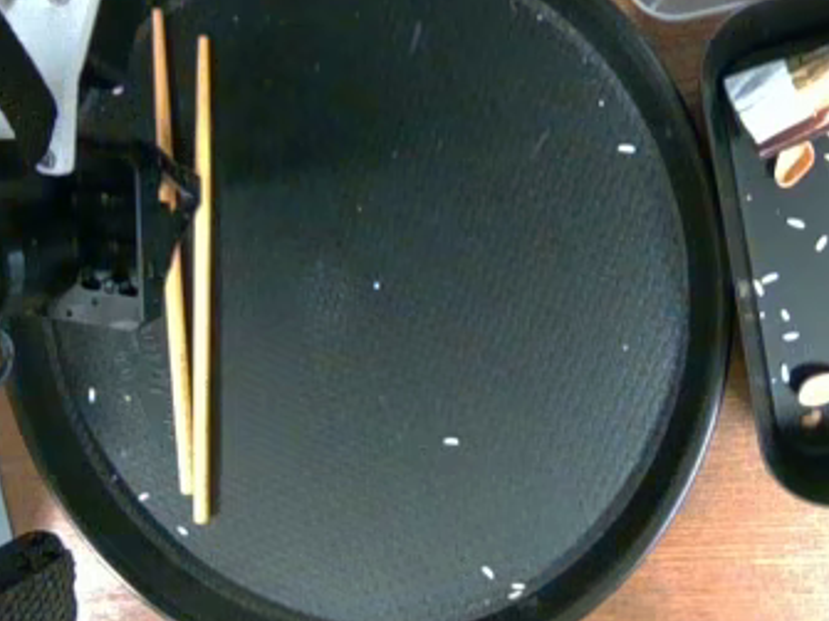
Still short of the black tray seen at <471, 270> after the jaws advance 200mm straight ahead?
Yes.
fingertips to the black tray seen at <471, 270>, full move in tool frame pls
Right: 7mm, then down: 73mm, then forward: 260mm.
